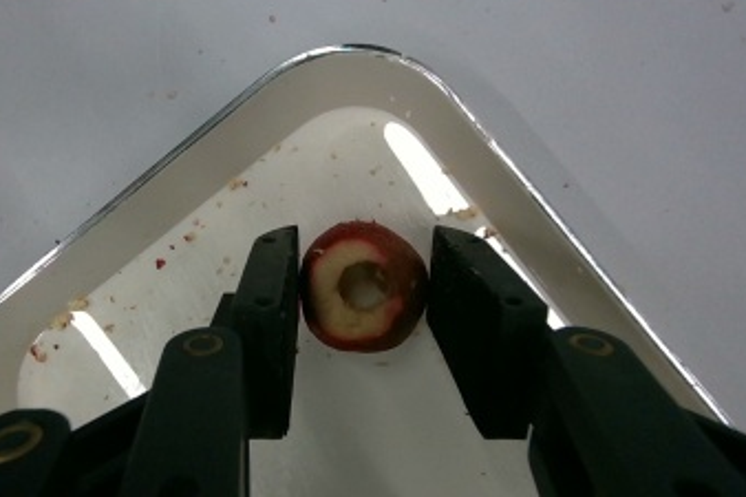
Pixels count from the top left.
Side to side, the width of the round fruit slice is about 2 cm.
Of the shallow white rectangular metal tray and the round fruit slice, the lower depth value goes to the round fruit slice.
